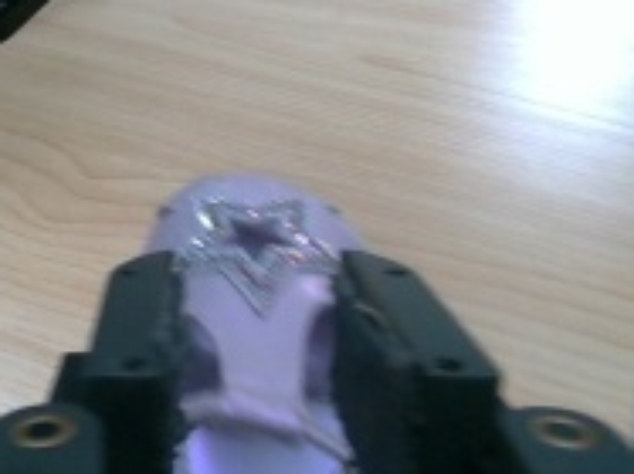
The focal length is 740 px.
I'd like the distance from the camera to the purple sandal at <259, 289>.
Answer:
~16.7 cm
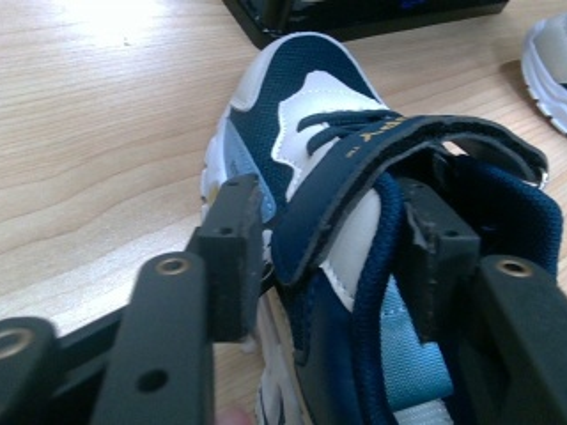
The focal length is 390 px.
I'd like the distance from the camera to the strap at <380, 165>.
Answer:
~8.7 cm
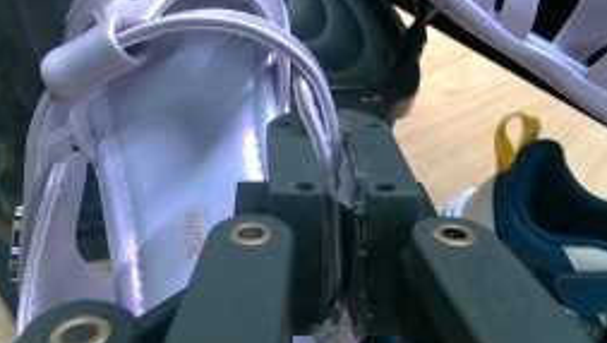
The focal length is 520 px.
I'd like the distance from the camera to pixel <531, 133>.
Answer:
~30.6 cm
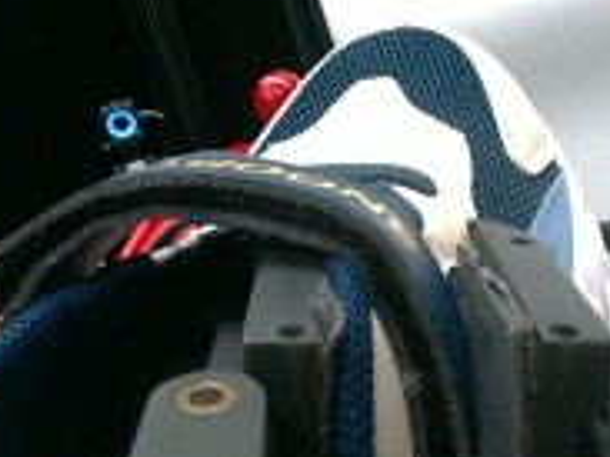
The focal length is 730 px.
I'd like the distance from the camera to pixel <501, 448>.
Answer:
~8.3 cm
